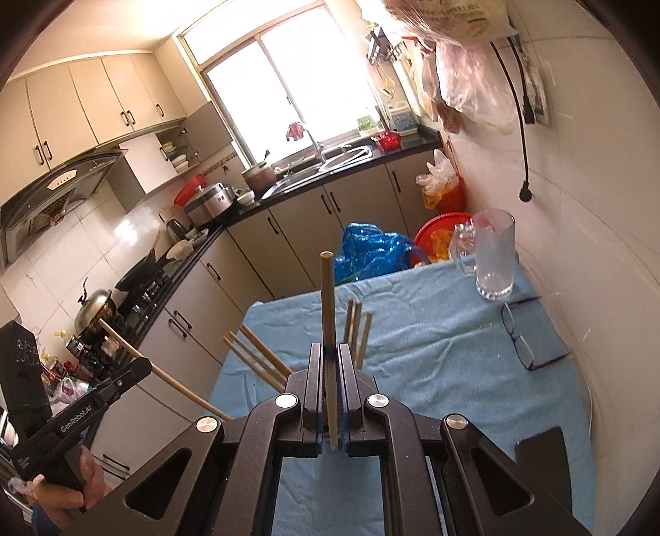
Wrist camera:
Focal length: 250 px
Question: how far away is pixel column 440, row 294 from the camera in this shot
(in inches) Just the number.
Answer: 18.6

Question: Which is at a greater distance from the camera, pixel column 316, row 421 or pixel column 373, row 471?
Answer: pixel column 373, row 471

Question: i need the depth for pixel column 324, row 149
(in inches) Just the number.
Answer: 66.9

